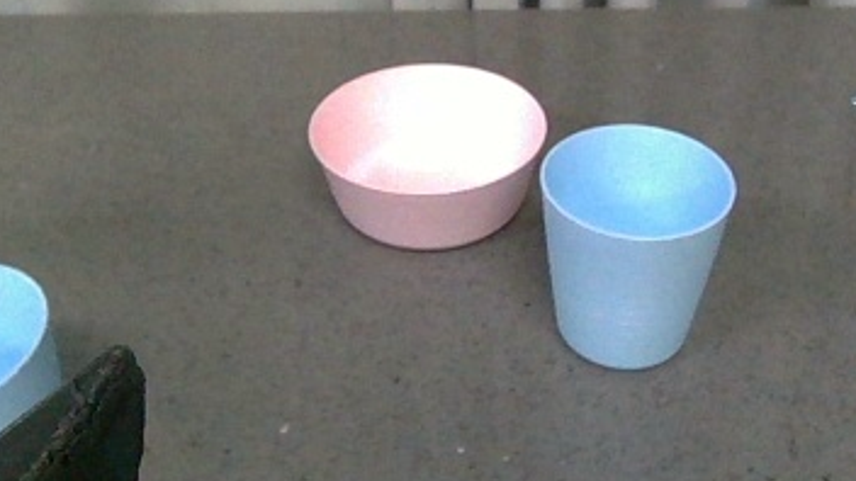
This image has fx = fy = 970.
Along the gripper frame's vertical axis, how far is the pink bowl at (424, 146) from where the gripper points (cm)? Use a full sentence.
The up/down offset of the pink bowl at (424, 146) from the tool axis, in the end effector's frame, is 20.1 centimeters down.
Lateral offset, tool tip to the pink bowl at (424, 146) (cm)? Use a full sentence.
The arm's lateral step to align the jaws with the pink bowl at (424, 146) is 2.9 centimeters left.
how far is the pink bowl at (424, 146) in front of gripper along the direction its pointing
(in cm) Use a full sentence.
The approach depth from the fingertips to the pink bowl at (424, 146) is about 39.8 centimeters.
